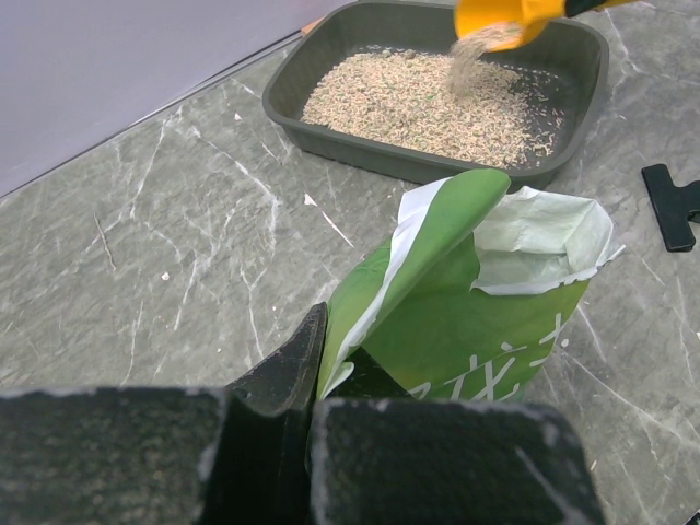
relative depth the spot at pixel (447, 118) wrt the spot at pixel (669, 418) (centimeters): 18.7
the spot at pixel (223, 257) observed depth (centimeters): 46.5
estimated depth of the spot at pixel (160, 23) (centimeters): 58.0
depth of the spot at pixel (662, 329) (centimeters): 35.3
true distance the spot at pixel (223, 257) to the spot at pixel (662, 329) (centimeters): 41.7
the spot at pixel (223, 111) z-depth (centimeters): 60.0
lens-to-spot at pixel (314, 205) distance (centimeters): 48.3
